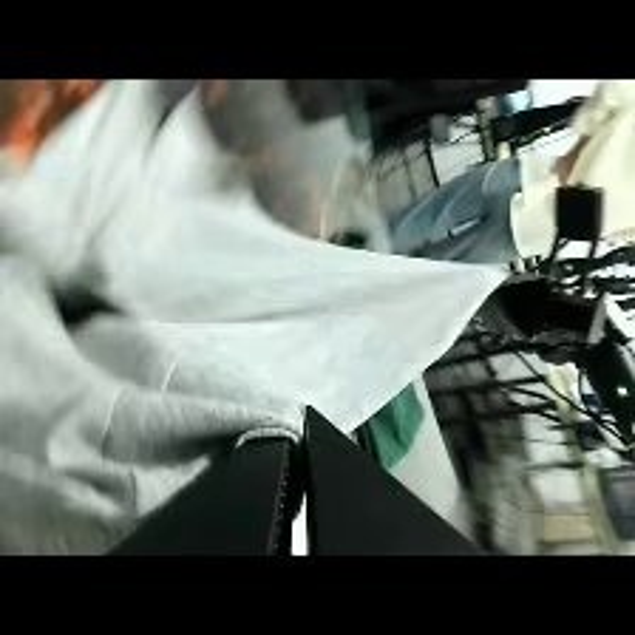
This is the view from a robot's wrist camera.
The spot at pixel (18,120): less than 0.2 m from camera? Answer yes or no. no
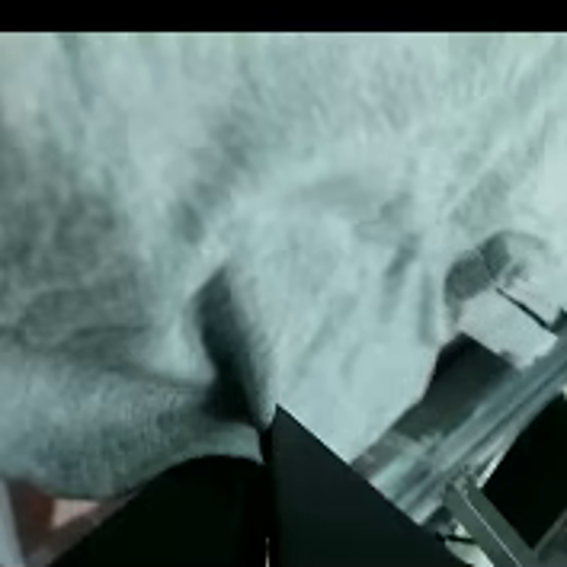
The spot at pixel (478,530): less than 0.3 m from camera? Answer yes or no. no
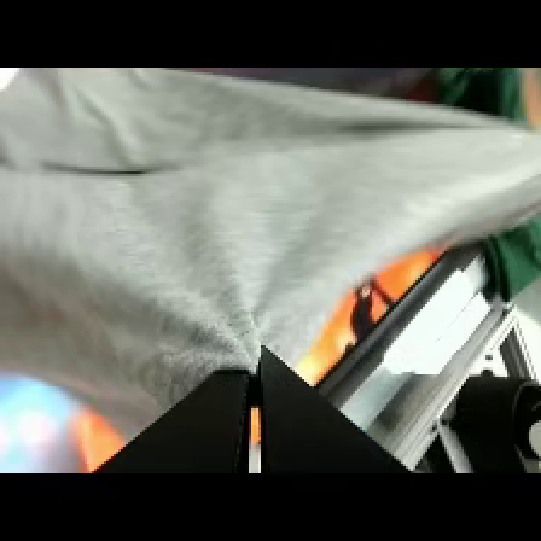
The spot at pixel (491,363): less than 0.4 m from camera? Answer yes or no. no
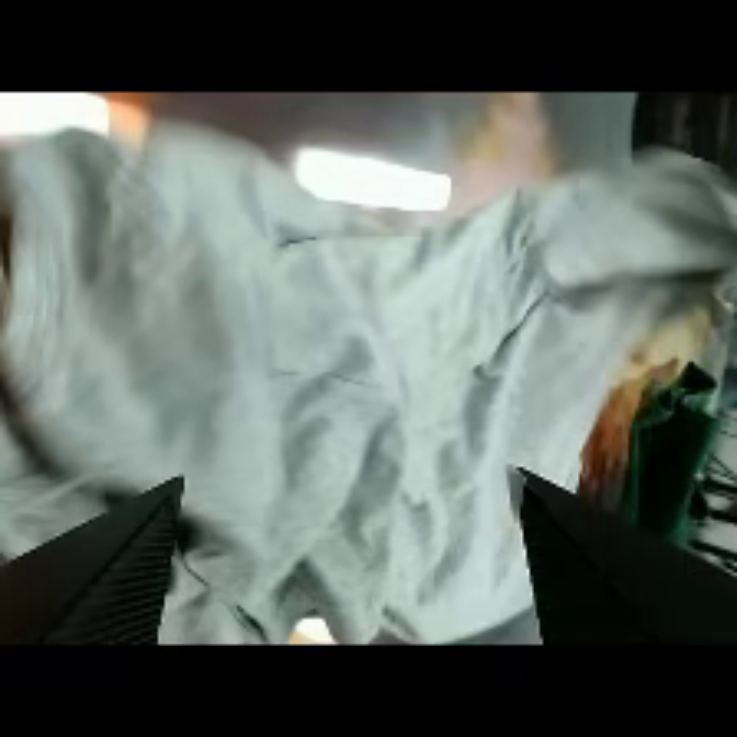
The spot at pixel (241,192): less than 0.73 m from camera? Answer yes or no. yes
